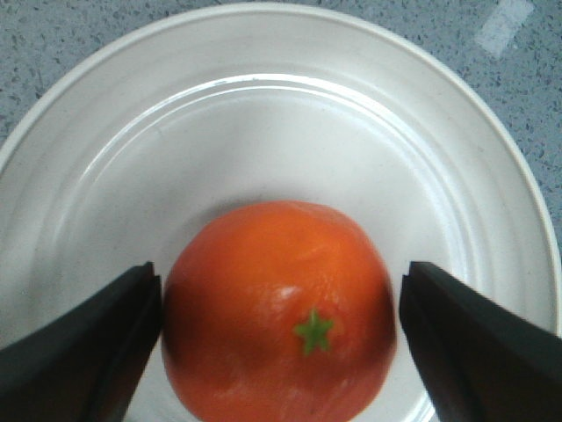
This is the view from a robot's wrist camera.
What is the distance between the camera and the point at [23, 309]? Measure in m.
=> The point at [23, 309] appears at a camera distance of 0.143 m.
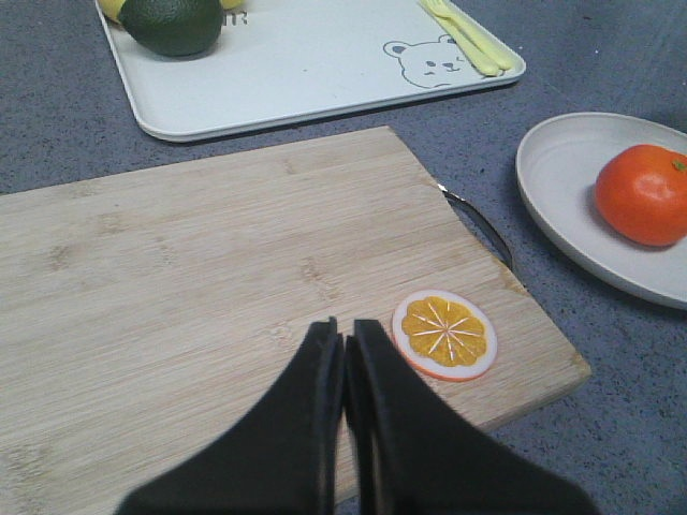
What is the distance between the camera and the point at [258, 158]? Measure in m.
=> The point at [258, 158] appears at a camera distance of 0.382 m.
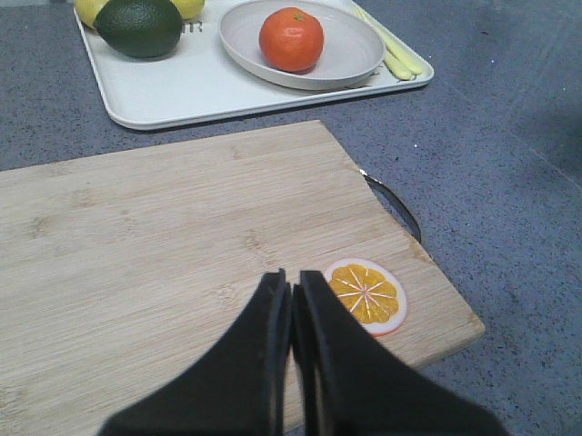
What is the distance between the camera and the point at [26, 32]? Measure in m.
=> The point at [26, 32] appears at a camera distance of 0.500 m.
